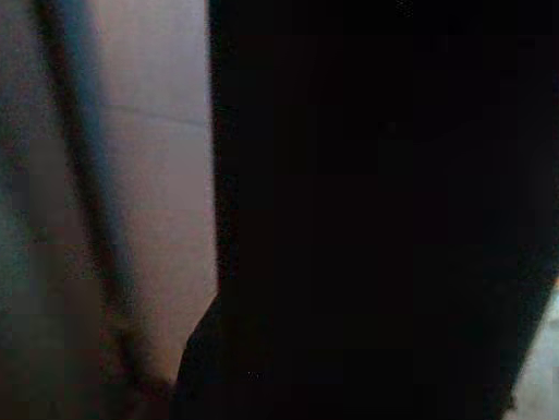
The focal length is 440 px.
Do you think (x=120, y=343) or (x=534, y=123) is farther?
(x=120, y=343)

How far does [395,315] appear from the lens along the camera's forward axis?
0.181 ft

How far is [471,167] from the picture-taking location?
54 millimetres

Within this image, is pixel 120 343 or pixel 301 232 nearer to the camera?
pixel 301 232

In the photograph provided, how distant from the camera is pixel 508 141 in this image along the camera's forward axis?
0.053 m

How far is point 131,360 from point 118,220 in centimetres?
28.4

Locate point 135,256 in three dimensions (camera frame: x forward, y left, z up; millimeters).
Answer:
(856, 281, -92)

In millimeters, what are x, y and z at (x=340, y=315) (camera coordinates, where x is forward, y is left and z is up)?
(55, -8, -13)

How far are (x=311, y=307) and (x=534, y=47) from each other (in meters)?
0.039

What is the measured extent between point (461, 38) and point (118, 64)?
0.708m

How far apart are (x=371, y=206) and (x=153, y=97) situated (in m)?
0.659

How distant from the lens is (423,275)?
55 mm

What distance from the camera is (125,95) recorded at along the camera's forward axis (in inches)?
27.27

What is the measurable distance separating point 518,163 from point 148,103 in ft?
2.204

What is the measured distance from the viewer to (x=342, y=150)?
53 millimetres

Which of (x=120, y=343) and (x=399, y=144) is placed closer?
(x=399, y=144)

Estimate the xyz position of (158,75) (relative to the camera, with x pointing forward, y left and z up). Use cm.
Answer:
(63.3, 17.3, 19.1)

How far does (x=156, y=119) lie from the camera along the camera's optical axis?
67.2cm

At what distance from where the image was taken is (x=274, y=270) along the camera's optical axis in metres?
0.055

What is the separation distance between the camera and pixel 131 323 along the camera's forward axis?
34.59 inches

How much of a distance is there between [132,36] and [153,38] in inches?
1.71
